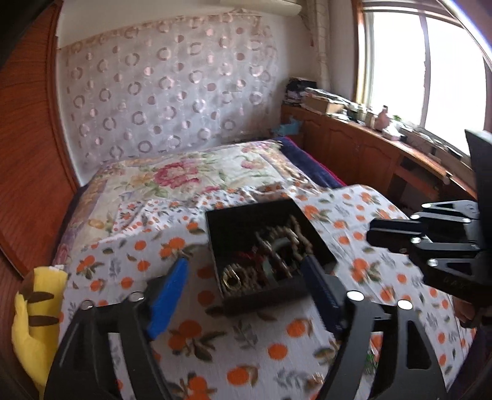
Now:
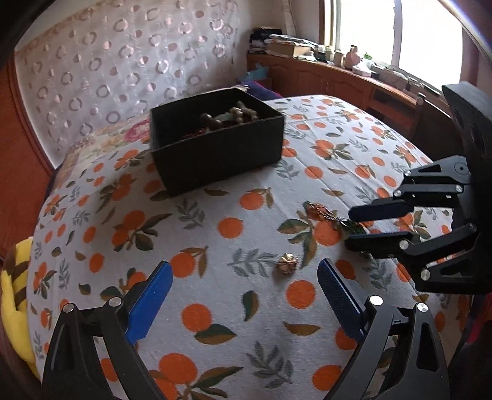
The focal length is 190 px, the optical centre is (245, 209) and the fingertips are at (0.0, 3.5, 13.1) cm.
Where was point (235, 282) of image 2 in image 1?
[278, 392]
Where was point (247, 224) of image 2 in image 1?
[290, 349]
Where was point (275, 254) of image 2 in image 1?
[308, 373]
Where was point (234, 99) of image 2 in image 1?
[287, 211]
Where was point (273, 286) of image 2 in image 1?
[303, 395]
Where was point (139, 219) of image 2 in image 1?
[196, 330]
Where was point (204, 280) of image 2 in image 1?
[255, 390]
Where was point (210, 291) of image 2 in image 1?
[259, 396]
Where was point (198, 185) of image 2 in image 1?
[252, 309]
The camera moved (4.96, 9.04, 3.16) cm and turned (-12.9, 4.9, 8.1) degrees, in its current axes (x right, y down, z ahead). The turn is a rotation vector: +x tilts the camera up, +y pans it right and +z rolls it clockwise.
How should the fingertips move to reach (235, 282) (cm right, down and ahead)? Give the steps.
Match in image 1: (278, 392)
Lens distortion: too large to triangulate
Depth ~ 12.6 cm
Right of the camera ~ -0.7 cm
Down from the camera ~ 5.2 cm
Offset = (right, down, depth) - fingertips = (-0.7, 5.2, 12.6) - (0.0, 3.5, 13.1) = (-0.7, 1.7, -0.5) cm
Between the fingers? maybe
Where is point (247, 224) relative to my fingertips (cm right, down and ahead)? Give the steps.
Match in image 1: (290, 349)
Lens distortion: too large to triangulate
Depth ~ 15.7 cm
Right of the camera = (x - centre x) * depth / focal length = (247 - 245) * 15.7 / 190 = 0.2 cm
Down from the camera = (y - centre y) * depth / focal length = (224 - 209) * 15.7 / 190 = 1.2 cm
Offset = (right, down, depth) - fingertips = (0.2, 1.2, 15.7) - (0.0, 3.5, 13.1) = (0.2, -2.3, 2.6) cm
Between the fingers? no
